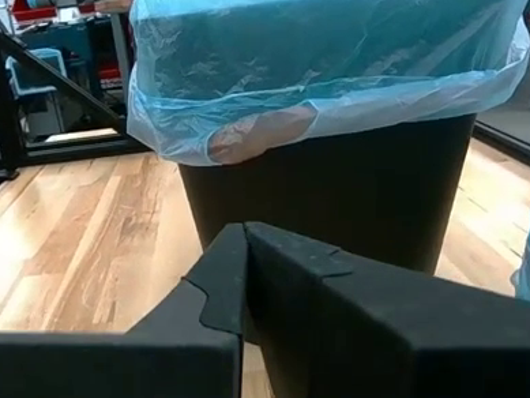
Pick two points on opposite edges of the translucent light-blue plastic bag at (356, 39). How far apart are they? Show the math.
Actual size ≈ 19.7 cm
Endpoints: (131, 76), (521, 13)
Size in pixels = √((521 - 131)² + (76 - 13)²) = 395 px
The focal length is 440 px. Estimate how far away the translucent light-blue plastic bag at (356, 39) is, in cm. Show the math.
Distance = focal length × actual size / size in pixels = 440 × 19.7 / 395 = 21.9 cm
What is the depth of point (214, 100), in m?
0.221
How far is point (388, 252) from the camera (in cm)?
26.1
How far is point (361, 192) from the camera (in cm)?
24.2
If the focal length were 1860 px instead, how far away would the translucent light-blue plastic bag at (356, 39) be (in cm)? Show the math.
Distance = focal length × actual size / size in pixels = 1860 × 19.7 / 395 = 92.8 cm
